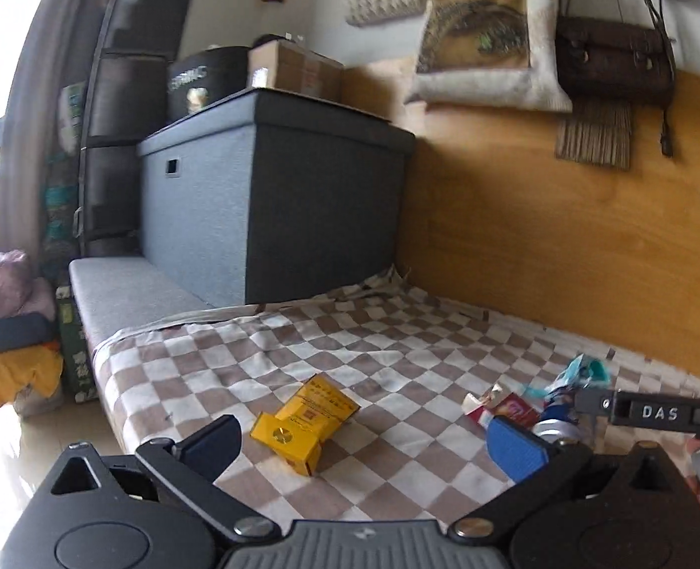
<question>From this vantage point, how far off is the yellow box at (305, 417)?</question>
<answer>0.290 metres</answer>
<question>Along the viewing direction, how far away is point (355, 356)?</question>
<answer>0.476 metres</answer>
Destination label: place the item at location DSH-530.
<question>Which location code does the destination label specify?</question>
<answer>DSH-530</answer>
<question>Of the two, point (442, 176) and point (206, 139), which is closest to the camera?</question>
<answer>point (206, 139)</answer>
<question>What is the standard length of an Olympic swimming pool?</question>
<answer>50 metres</answer>
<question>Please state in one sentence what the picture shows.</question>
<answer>The picture shows a gripper positioned over a checkered cloth on which several small packages lie, with a large storage box and a wooden panel behind.</answer>
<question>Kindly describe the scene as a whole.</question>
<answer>The view is of an indoor room, looking across a surface covered with a brown and white checkered cloth. A few small, colourful items rest on the cloth, and a large grey lidded box stands behind them with further containers on top. Bags hang in front of a wooden panel on the right, and bright light enters from the left.</answer>
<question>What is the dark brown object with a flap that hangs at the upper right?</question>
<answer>A brown bag</answer>
